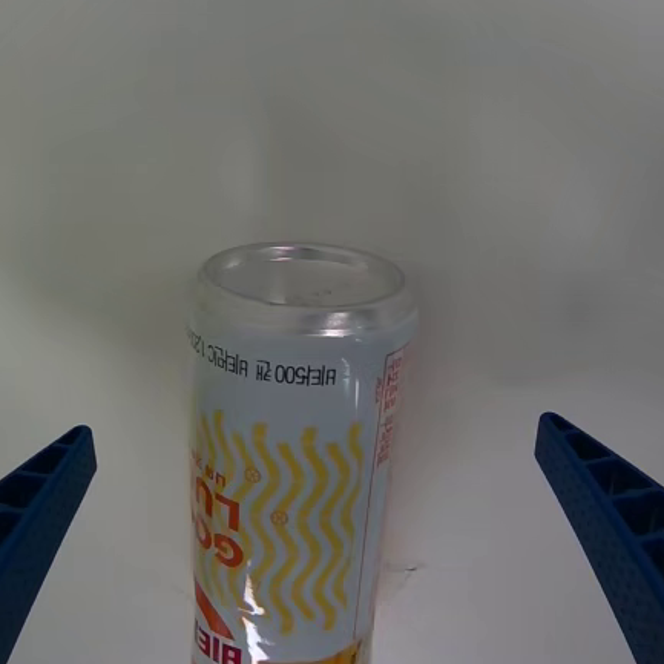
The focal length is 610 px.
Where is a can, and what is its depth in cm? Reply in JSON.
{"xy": [296, 491], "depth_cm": 12.7}
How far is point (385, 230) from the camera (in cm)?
15.7
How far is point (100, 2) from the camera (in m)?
0.160
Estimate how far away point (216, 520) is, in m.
0.134
